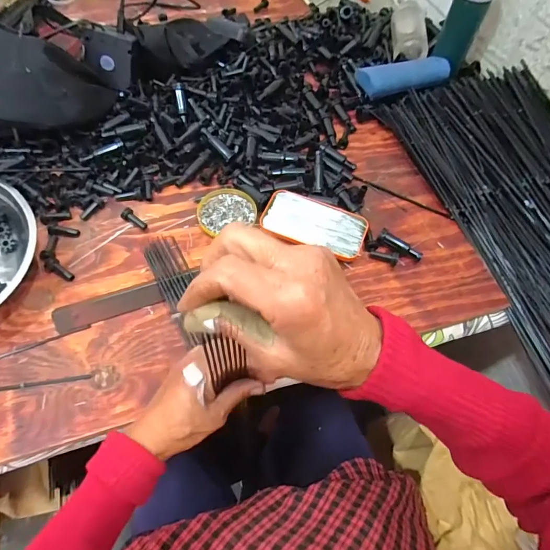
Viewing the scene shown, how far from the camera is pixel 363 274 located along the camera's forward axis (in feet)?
1.75

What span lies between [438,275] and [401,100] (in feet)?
1.13

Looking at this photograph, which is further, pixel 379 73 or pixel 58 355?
pixel 379 73

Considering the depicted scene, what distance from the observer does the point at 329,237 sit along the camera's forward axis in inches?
21.52

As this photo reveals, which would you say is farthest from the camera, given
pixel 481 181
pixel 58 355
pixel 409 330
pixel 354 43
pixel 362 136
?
pixel 354 43

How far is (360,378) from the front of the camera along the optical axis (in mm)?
236

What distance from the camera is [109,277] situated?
0.51 m

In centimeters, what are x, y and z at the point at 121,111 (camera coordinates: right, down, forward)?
(-24.8, -26.4, 62.5)

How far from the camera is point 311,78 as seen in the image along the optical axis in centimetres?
73.8

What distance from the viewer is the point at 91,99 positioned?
2.020 ft

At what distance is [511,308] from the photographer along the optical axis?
54.2 cm

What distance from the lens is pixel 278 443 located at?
74.3cm

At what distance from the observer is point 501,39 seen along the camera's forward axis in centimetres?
69.3

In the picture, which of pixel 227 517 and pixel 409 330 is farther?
pixel 227 517

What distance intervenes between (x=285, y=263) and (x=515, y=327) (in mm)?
460

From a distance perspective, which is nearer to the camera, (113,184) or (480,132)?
(113,184)

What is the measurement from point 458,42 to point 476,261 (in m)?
0.42

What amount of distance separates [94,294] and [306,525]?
0.39 m

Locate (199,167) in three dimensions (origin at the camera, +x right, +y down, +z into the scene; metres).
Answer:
(-0.116, -0.165, 0.596)

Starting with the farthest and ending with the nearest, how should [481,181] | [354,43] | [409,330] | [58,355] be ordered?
[354,43]
[481,181]
[58,355]
[409,330]

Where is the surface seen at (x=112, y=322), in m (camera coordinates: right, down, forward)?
(-0.199, 0.058, 0.476)

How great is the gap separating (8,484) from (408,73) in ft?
4.12

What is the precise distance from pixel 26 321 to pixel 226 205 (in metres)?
0.30
